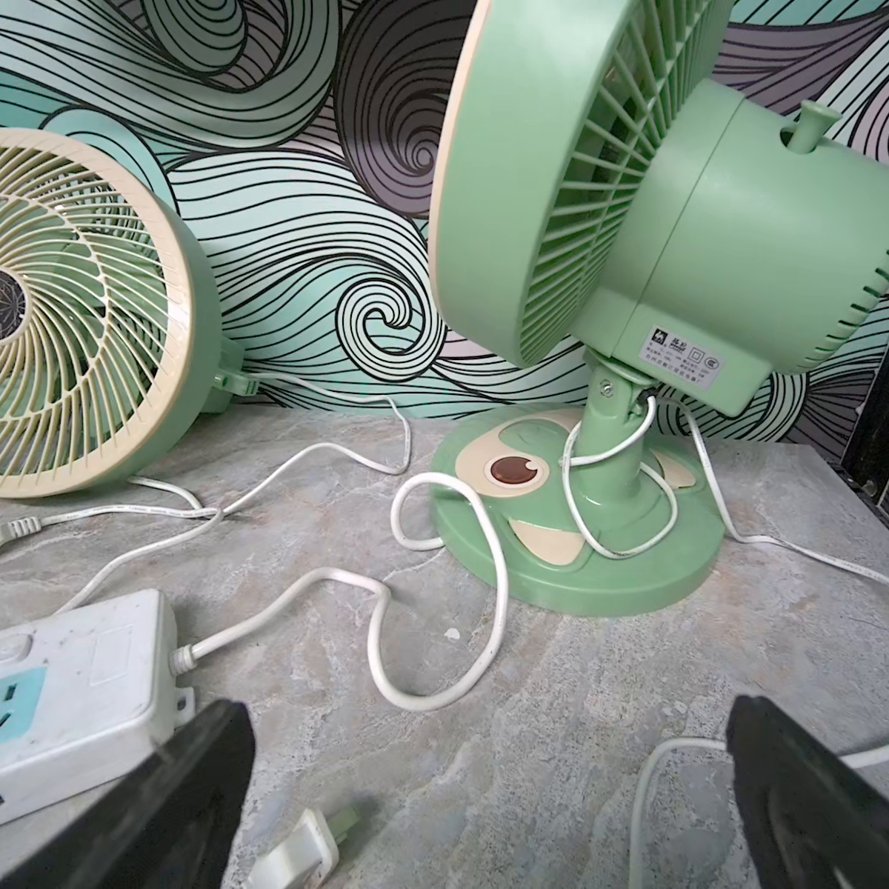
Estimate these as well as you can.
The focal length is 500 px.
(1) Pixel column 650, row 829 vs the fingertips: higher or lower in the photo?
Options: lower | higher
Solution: lower
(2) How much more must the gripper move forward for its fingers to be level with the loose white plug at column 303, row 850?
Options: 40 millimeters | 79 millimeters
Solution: 40 millimeters
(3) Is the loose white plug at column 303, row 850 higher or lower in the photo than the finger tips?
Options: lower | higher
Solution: lower
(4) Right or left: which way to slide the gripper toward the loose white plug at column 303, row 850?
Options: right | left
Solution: left
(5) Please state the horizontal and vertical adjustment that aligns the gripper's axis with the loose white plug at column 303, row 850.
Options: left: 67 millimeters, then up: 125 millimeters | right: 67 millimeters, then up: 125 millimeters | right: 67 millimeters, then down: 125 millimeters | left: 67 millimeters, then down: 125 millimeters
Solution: left: 67 millimeters, then down: 125 millimeters
